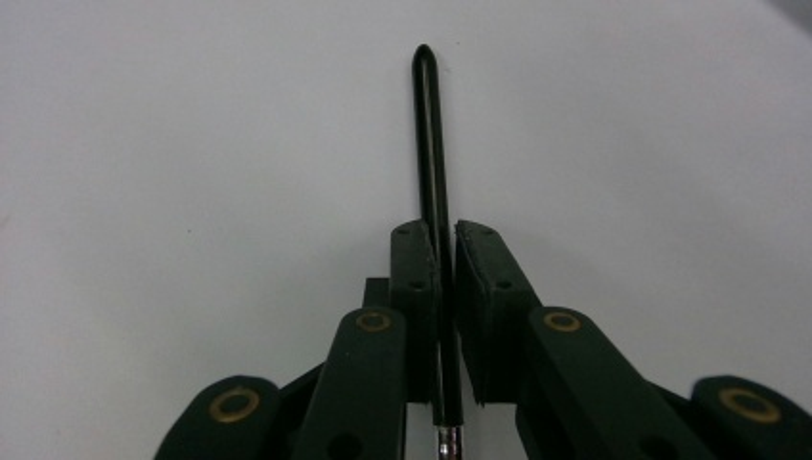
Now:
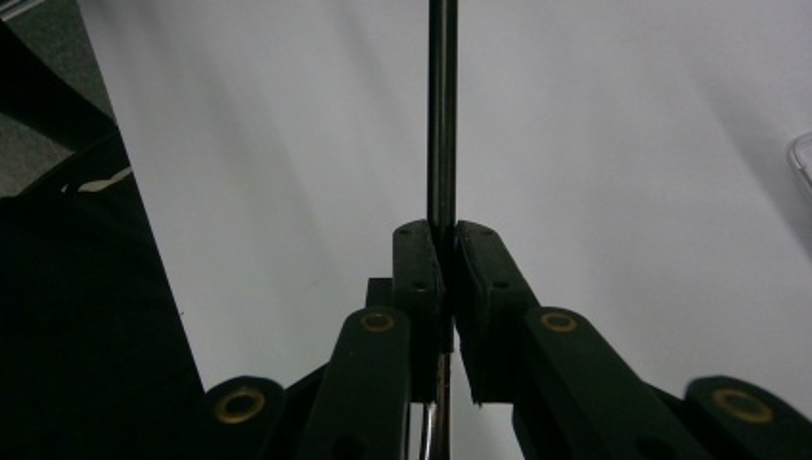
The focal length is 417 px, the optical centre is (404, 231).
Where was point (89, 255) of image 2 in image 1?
out of view
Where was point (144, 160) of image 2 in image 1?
out of view
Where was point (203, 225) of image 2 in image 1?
out of view
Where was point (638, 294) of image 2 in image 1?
[525, 80]
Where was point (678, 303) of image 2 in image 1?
[584, 76]
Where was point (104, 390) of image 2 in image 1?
out of view
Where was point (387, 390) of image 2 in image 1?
on the gripper
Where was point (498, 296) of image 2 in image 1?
on the gripper
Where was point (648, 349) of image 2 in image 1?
[564, 154]
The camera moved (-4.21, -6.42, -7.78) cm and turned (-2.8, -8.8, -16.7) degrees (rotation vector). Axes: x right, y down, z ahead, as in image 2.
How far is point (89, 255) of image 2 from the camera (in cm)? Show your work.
Same point in image 1: out of view, so can't triangulate
Estimated depth ≈ 27.2 cm
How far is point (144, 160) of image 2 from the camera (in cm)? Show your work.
Same point in image 1: out of view, so can't triangulate
Estimated depth ≈ 22.9 cm
